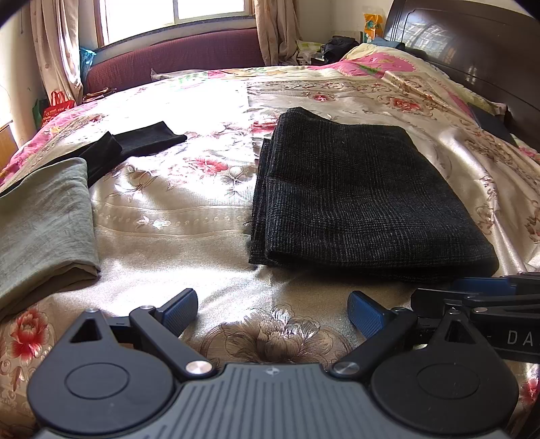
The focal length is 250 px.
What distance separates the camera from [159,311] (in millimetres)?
100

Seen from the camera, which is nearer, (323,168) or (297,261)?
(297,261)

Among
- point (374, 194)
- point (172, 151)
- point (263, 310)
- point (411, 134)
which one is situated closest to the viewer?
point (263, 310)

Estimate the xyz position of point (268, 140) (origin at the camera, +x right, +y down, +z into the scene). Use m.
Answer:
(-0.003, -0.102, 0.262)

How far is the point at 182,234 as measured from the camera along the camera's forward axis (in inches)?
9.02

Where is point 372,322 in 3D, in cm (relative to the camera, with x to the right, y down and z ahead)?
(4.8, 4.2, 10.8)

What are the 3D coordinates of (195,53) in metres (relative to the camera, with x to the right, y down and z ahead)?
(-0.629, -1.499, 1.628)

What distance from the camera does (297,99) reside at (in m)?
0.586

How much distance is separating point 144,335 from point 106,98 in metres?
1.300

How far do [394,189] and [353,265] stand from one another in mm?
117

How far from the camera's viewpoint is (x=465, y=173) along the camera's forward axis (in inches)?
12.67

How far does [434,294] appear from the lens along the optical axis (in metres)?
0.120

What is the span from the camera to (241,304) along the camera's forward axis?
0.159 meters

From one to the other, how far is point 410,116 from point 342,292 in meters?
0.607

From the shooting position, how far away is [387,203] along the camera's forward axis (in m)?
0.212

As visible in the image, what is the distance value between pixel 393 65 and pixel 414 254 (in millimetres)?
982

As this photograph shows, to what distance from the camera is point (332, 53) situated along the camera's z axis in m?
1.277

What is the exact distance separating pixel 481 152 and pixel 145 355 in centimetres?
63.3

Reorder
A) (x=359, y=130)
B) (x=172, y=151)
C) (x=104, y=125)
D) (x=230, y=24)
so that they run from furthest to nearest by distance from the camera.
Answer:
(x=230, y=24)
(x=104, y=125)
(x=172, y=151)
(x=359, y=130)

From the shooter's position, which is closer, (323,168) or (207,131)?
(323,168)

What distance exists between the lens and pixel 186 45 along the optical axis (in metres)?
1.568

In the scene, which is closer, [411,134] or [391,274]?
[391,274]

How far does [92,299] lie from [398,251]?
24.0 cm
